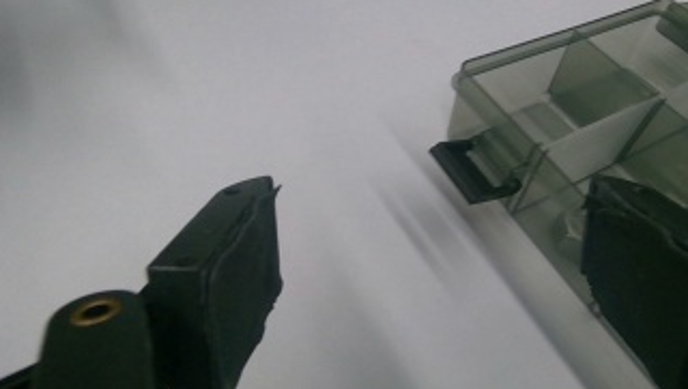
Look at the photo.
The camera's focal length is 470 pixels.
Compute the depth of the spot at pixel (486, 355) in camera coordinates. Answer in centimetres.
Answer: Roughly 15.6 centimetres.
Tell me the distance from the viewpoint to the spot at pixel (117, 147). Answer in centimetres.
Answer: Roughly 20.9 centimetres.
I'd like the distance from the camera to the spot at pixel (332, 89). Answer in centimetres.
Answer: Roughly 23.2 centimetres.
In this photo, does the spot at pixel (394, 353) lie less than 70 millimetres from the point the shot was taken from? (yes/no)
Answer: No.
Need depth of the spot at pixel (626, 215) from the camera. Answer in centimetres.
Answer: Roughly 7.8 centimetres.
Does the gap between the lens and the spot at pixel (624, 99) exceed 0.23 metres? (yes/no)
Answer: No.
